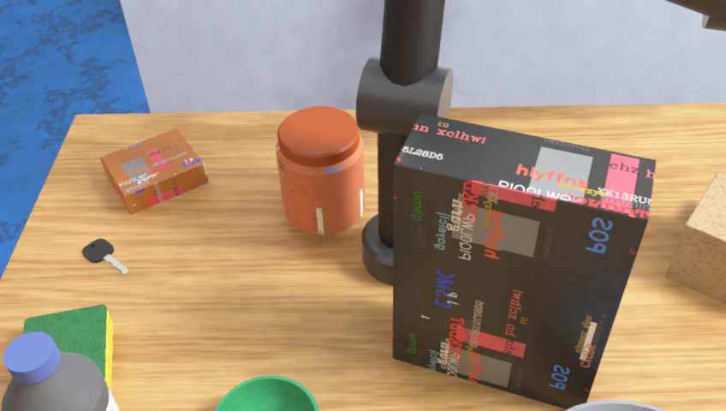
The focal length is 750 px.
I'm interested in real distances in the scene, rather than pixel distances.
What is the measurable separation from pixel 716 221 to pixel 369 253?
30.2 centimetres

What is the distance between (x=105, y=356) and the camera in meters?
0.621

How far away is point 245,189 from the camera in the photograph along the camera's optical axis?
31.29 inches

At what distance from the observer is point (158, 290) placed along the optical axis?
2.286 feet

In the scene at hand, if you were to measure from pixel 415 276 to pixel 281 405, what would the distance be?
0.153 m

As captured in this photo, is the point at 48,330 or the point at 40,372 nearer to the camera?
the point at 40,372

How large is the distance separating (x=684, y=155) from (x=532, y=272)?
403mm

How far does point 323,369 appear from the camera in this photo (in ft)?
2.068

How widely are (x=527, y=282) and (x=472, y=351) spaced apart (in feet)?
0.328

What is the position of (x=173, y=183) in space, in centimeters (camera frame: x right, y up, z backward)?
(-19.6, 2.3, -77.7)

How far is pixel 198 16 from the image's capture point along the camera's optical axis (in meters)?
1.114

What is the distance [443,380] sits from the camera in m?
0.620

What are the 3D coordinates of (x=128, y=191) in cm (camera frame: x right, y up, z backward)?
(-23.6, 1.4, -75.5)

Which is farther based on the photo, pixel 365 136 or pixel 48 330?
pixel 365 136

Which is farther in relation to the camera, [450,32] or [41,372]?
[450,32]

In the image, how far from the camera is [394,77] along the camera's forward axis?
56.2 centimetres

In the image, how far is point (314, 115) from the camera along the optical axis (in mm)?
715
